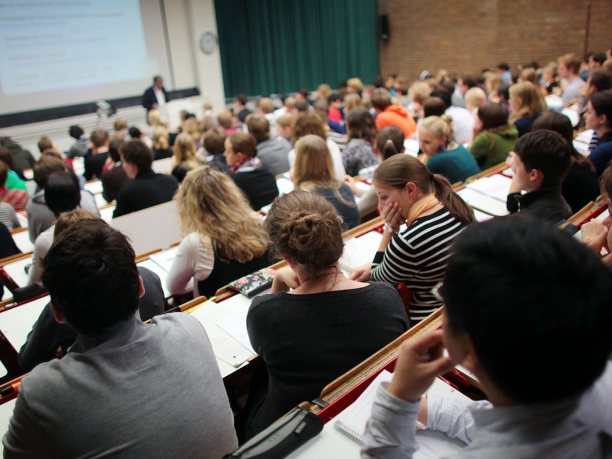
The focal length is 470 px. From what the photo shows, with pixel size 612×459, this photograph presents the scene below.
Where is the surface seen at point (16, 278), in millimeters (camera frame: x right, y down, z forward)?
(-1636, 277, 2658)

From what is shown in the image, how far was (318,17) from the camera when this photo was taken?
1162cm

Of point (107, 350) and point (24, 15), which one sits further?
point (24, 15)

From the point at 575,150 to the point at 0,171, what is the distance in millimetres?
4069

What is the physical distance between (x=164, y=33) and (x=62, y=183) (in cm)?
805

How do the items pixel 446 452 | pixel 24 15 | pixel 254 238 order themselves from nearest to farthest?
pixel 446 452 < pixel 254 238 < pixel 24 15

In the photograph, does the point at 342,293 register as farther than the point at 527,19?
No

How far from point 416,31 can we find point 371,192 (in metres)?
9.38

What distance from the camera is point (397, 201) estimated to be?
1.97 m

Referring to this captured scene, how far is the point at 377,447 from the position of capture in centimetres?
82

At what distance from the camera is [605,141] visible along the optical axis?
9.83ft

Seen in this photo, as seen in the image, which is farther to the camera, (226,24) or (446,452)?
(226,24)

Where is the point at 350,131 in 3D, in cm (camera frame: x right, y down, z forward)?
(40, -89, 430)

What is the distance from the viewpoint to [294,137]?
4.34m

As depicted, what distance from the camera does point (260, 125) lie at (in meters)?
4.63

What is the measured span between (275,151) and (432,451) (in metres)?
3.80

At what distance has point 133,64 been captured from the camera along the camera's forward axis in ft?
30.6

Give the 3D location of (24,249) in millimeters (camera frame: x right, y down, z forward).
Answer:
(-1945, 139, 3252)

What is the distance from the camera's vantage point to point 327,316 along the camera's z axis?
4.35 feet

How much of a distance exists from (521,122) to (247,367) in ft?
12.0

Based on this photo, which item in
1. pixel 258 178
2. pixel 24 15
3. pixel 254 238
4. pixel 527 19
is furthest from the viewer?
pixel 527 19

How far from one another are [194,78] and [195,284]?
8895 millimetres

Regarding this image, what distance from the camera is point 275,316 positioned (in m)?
1.34
